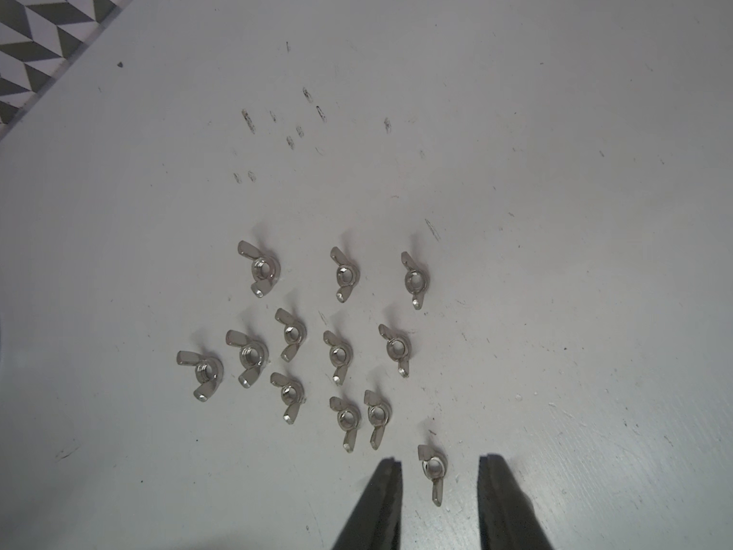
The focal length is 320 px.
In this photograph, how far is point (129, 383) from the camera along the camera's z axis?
0.927 feet

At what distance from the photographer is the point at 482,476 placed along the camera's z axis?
3.19 inches

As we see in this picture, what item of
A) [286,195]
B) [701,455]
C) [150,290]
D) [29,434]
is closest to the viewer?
[701,455]

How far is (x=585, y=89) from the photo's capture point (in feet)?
0.557

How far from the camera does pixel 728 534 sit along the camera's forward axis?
0.136 metres

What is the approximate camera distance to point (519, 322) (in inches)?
7.00

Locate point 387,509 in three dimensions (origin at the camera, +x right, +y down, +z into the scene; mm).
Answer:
(5, 47, 69)

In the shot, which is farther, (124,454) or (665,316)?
(124,454)

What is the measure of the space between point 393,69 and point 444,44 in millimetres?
35

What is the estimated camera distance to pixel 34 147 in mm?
334

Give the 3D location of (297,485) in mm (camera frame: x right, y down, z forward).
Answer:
(-45, 132, 222)

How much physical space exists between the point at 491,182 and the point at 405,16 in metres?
0.120

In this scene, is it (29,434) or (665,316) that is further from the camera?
(29,434)

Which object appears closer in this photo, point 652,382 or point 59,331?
point 652,382

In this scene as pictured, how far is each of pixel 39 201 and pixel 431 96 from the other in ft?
1.164

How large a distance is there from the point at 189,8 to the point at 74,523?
0.402 m

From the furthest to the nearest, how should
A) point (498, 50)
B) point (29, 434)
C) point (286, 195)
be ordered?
point (29, 434)
point (286, 195)
point (498, 50)

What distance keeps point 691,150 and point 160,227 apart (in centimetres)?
35.4

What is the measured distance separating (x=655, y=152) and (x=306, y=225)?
0.212 meters

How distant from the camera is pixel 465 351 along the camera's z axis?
0.617 ft

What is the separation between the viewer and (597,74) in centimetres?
16.8

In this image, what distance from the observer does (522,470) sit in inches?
6.81

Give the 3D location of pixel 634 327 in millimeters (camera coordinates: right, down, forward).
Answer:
(145, 26, 156)
